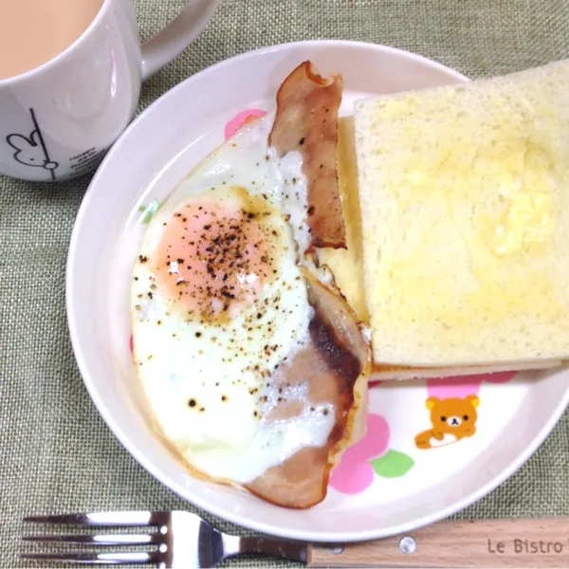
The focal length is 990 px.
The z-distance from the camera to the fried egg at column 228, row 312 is 39.1 cm.
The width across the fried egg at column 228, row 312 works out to 7.2 cm.
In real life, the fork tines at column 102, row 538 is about 5.3 cm long.
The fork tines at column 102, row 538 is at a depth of 37.5 cm.
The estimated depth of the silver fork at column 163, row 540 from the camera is 37.5 cm.
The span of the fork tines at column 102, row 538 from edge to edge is 1.9 cm.
